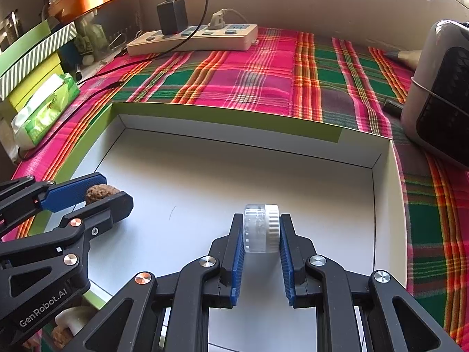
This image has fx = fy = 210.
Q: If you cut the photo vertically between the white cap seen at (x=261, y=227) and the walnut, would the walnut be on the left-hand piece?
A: yes
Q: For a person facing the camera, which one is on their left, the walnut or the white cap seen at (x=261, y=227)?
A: the white cap
